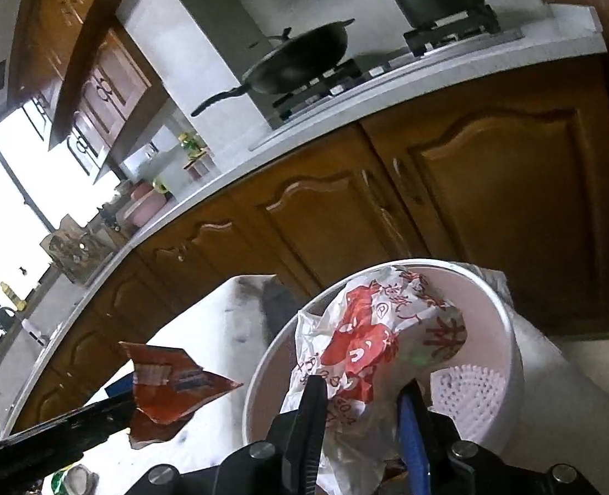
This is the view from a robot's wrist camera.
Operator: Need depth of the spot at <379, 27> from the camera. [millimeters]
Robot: Around 926 mm.
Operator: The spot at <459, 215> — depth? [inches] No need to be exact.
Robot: Around 25 in.
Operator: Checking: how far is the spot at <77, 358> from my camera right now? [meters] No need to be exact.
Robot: Around 1.25 m.
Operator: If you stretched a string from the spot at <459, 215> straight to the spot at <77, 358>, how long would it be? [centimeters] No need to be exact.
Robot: Around 160 cm.
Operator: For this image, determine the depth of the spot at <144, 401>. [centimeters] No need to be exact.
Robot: Around 15 cm.
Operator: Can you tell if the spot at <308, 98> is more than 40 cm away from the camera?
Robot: Yes.
